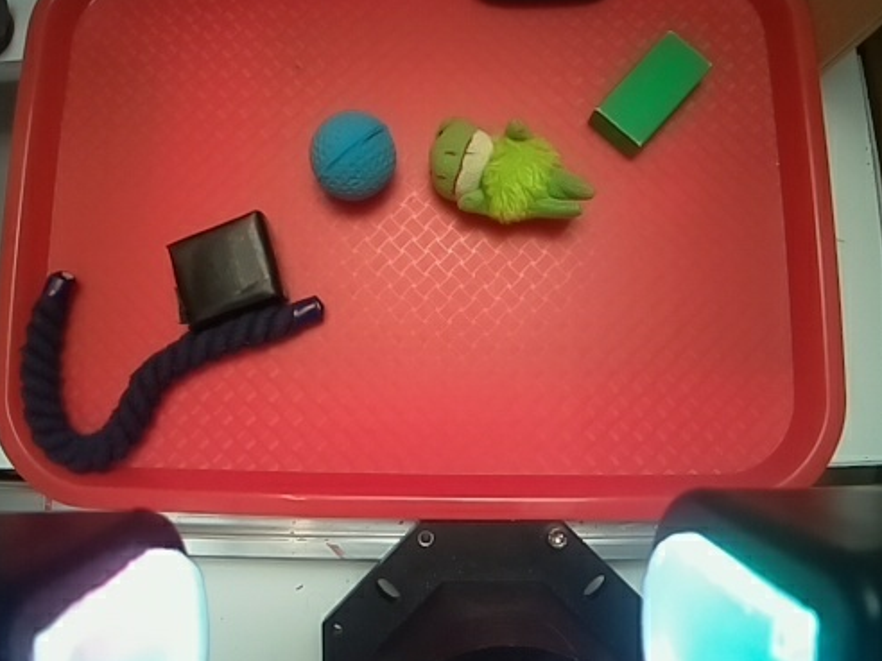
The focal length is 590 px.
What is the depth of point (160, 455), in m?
0.295
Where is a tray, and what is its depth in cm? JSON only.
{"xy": [825, 257], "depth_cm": 28.5}
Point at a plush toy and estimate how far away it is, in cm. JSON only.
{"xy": [502, 172], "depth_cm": 27.9}
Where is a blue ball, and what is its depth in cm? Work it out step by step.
Location: (354, 154)
Edges: (353, 111), (353, 201)
Apparent span = 201 - 111 = 90 px
Actual span ~ 4.2 cm
Depth = focal length * actual span / apparent span = 590 * 4.2 / 90 = 27.5 cm
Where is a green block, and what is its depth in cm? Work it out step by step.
Location: (651, 88)
Edges: (629, 74), (672, 114)
Apparent span = sqrt((672 - 629)**2 + (114 - 74)**2) = 59 px
Actual span ~ 3.0 cm
Depth = focal length * actual span / apparent span = 590 * 3.0 / 59 = 30.0 cm
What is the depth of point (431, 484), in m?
0.284
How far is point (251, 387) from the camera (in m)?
0.297
